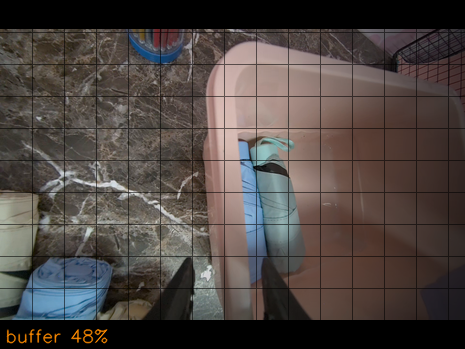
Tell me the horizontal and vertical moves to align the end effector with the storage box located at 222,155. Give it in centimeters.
0.2 cm to the left, then 5.9 cm up
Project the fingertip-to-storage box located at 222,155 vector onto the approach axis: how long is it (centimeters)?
1.3 cm
